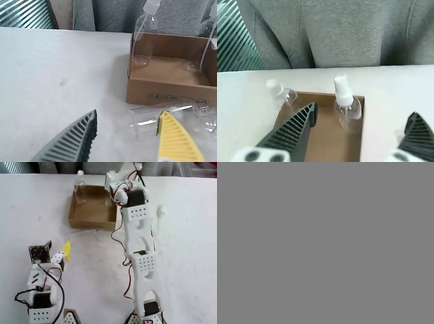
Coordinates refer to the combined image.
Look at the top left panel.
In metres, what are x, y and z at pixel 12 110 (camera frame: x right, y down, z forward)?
(-0.169, 0.052, 0.287)

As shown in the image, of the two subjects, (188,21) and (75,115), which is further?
(188,21)

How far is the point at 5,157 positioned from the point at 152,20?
31.7 centimetres

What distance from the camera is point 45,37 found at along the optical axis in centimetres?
46.6

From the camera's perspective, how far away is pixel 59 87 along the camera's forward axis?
1.055 ft

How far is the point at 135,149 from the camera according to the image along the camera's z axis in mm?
228

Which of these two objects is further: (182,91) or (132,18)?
(132,18)

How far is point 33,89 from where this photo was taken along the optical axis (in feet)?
1.05

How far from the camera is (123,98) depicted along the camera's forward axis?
0.30m

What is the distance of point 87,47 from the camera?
419 millimetres

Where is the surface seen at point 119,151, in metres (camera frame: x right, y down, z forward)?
(0.015, 0.099, 0.226)

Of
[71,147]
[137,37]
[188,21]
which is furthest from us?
[188,21]

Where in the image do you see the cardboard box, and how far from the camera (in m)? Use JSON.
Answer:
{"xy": [165, 92], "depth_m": 0.250}

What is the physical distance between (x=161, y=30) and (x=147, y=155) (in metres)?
0.37

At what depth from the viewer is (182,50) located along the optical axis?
377 millimetres

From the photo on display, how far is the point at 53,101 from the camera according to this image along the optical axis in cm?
29.8

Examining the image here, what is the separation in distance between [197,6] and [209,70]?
0.649 ft

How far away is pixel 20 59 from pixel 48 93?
5.88 inches
